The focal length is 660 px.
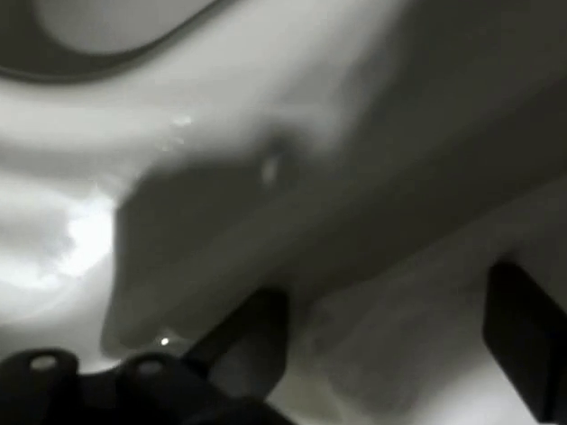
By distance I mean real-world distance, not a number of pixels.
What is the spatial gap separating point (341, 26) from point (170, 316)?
0.268 feet

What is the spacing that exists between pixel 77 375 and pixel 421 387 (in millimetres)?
92

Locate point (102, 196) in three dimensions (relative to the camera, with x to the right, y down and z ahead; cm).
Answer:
(-4.5, -0.4, 16.2)

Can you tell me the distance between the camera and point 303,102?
0.162m

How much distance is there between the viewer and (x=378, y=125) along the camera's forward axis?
0.160 meters

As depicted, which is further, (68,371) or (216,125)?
(216,125)

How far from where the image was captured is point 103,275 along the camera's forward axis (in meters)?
0.164

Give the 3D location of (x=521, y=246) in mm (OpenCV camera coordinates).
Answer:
(56, 8, 159)

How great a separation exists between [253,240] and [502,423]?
85 mm

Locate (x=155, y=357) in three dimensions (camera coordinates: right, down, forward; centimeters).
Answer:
(-2.3, 2.6, 11.7)

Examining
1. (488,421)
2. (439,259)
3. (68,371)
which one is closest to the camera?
(68,371)

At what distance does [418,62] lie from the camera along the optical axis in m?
0.160

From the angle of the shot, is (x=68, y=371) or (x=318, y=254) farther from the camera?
(x=318, y=254)

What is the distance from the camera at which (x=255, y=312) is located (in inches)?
5.54

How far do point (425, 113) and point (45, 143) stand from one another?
3.60 inches

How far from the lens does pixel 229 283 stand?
0.527ft

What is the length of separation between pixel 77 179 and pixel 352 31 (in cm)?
7.6

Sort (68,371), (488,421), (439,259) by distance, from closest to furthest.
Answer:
(68,371), (439,259), (488,421)

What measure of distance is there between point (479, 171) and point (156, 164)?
77 mm

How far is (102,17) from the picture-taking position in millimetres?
185

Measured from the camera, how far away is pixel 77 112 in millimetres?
158

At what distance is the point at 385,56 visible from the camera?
6.32 inches

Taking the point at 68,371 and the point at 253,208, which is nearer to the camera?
the point at 68,371
